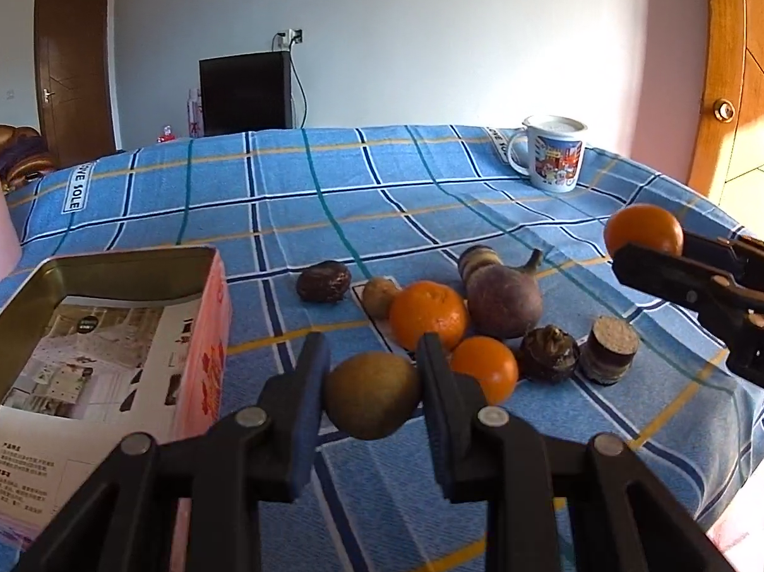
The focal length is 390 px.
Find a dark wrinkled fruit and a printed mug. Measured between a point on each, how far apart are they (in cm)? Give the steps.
Dark wrinkled fruit: at (325, 280), depth ≈ 25.5 cm
Printed mug: at (557, 140), depth ≈ 46.8 cm
Offset in the image plane ≈ 32.8 cm
Depth offset = 46.8 − 25.5 = 21.3 cm
Total distance = √(offset in the image plane² + depth offset²) = √(32.8² + 21.3²) = 39.1 cm
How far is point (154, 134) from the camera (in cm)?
294.6
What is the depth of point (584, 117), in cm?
105.6
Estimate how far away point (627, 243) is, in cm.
13.4
